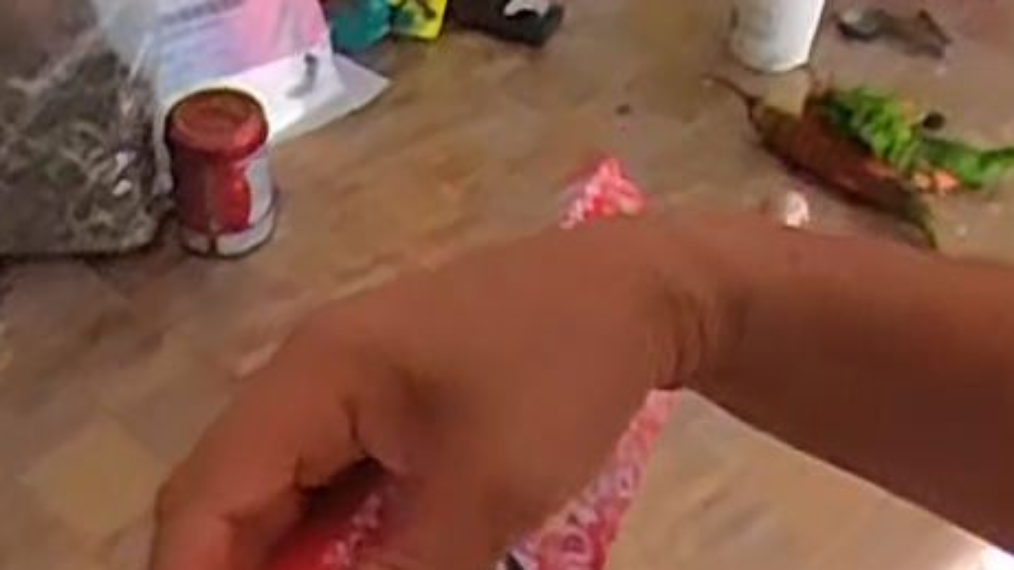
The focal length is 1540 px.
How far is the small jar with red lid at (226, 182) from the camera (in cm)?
82.0
